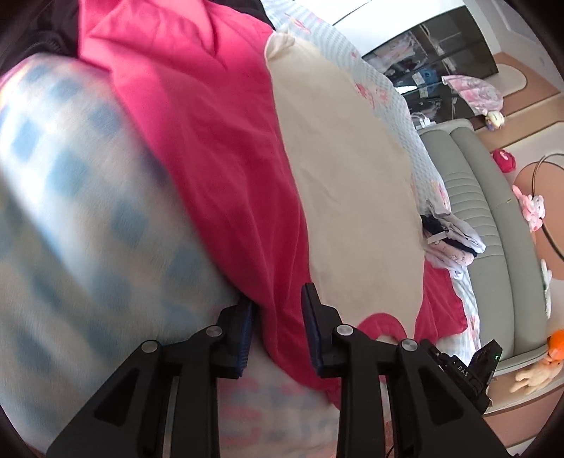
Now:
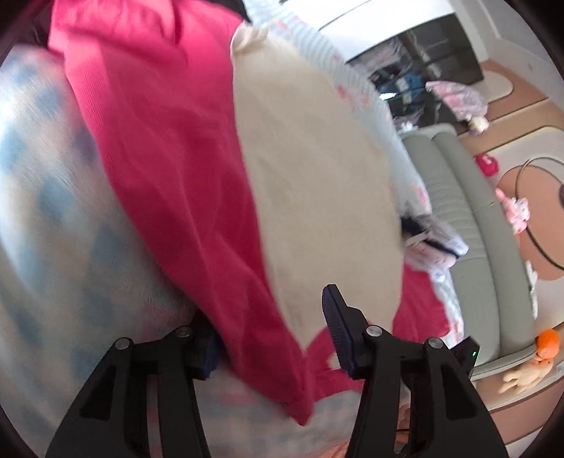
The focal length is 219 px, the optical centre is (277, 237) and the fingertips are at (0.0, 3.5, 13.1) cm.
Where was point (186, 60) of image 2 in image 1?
[227, 70]
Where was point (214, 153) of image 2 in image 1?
[270, 173]
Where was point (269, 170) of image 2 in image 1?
[312, 179]
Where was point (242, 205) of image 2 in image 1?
[293, 220]
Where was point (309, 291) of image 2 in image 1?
[348, 293]
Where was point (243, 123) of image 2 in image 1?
[282, 133]
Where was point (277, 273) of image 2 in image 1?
[322, 277]
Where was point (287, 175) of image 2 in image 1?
[324, 183]
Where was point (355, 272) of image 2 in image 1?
[383, 270]
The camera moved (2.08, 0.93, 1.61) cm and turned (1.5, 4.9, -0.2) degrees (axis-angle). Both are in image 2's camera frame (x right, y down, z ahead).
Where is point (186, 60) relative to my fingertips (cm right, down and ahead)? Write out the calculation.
Match in image 1: (227, 70)
Lens distortion: too large to triangulate
Depth by eye ≈ 11.8 cm
Right of the camera ≈ -7.1 cm
Down from the camera ≈ -13.9 cm
Offset = (right, down, depth) - fingertips = (-7.1, -13.9, 11.8) - (0.0, 3.5, 13.1) = (-7.1, -17.4, -1.3) cm
Is that point where the fingertips would close? no
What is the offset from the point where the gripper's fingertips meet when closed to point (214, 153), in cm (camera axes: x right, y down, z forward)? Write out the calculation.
Match in image 1: (270, 173)
Lens distortion: too large to triangulate
Depth by eye ≈ 11.4 cm
Right of the camera ≈ -3.5 cm
Down from the camera ≈ -4.8 cm
Offset = (right, down, depth) - fingertips = (-3.5, -4.8, 11.4) - (0.0, 3.5, 13.1) = (-3.5, -8.3, -1.7) cm
Is that point where the fingertips would close? no
